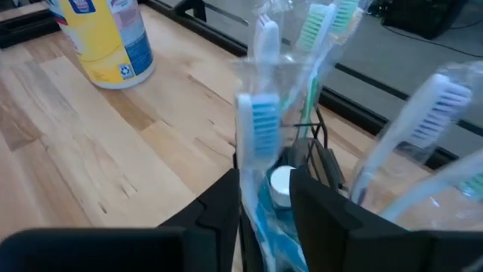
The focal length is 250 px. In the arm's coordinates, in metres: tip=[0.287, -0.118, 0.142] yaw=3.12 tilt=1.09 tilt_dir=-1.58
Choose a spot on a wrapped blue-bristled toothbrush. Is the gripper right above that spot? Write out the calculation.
Wrapped blue-bristled toothbrush: pixel (253, 124)
Where the gripper would land: (255, 271)
Error right in the image ≈ -0.006 m
Error up in the image ≈ 0.011 m
Image right, in the arm's axes = (cos(yaw), sin(yaw)) = (cos(3.12), sin(3.12)) = (-1.000, 0.022)
Image up, in the arm's axes = (-sin(yaw), cos(yaw)) = (-0.022, -1.000)
Move = error right × image right + error up × image up = -0.006 × (-1.000, 0.022) + 0.011 × (-0.022, -1.000) = (0.006, -0.011) m
Target = tip + move = (0.287, -0.118) + (0.006, -0.011) = (0.293, -0.129) m
Length of the move = √(0.006² + (-0.011)²) = 0.013 m
Lined up (within 0.02 m)? 0.013 < 0.02, so yes
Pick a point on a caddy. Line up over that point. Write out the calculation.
Caddy: pixel (321, 154)
Where the gripper would land: (255, 271)
Error right in the image ≈ 0.051 m
Error up in the image ≈ 0.061 m
Image right, in the arm's axes = (cos(yaw), sin(yaw)) = (cos(3.12), sin(3.12)) = (-1.000, 0.022)
Image up, in the arm's axes = (-sin(yaw), cos(yaw)) = (-0.022, -1.000)
Move = error right × image right + error up × image up = 0.051 × (-1.000, 0.022) + 0.061 × (-0.022, -1.000) = (-0.052, -0.060) m
Target = tip + move = (0.287, -0.118) + (-0.052, -0.060) = (0.235, -0.178) m
Length of the move = √((-0.052)² + (-0.060)²) = 0.079 m
Lined up already (within 0.02 m)? 0.079 ≥ 0.02, so no
